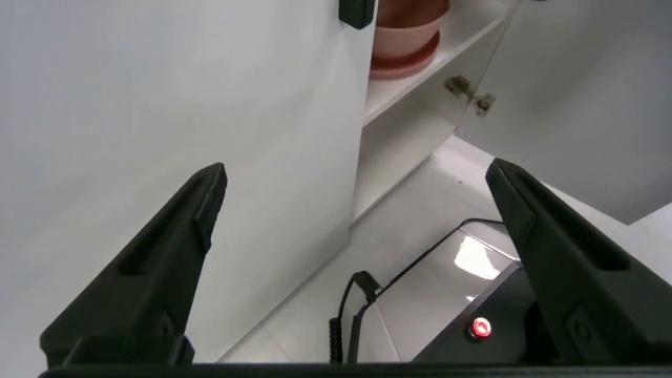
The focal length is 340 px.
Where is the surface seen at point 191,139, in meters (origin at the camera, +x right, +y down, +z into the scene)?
(-0.087, -0.033, 0.205)

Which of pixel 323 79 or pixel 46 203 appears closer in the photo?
pixel 46 203

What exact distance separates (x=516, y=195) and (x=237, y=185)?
0.203 metres

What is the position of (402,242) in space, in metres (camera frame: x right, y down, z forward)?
(0.145, 0.108, 0.766)

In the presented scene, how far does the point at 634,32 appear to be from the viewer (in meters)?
0.483

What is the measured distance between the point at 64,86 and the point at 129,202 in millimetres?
77

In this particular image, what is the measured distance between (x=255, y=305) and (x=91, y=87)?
374 millimetres

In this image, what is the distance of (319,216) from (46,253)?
0.957ft

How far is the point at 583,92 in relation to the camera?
1.882 ft

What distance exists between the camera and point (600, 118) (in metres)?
0.587

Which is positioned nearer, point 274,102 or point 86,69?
point 86,69

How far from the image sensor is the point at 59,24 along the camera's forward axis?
0.125 meters

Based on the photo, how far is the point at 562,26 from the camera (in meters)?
0.524

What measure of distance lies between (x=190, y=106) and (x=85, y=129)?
0.172 ft

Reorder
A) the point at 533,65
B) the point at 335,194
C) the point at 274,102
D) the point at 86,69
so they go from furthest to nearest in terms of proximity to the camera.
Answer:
the point at 533,65 → the point at 335,194 → the point at 274,102 → the point at 86,69

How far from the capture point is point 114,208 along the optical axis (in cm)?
19.2

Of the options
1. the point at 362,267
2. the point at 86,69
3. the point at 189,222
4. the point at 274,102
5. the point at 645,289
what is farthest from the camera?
the point at 362,267

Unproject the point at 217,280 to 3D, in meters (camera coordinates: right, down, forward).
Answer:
(-0.119, 0.087, 0.342)

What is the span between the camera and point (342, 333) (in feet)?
2.180

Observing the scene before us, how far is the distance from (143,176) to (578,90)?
0.661 m

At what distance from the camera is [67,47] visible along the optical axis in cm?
13.1

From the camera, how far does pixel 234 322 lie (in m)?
0.450

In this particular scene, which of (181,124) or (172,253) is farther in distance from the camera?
(181,124)
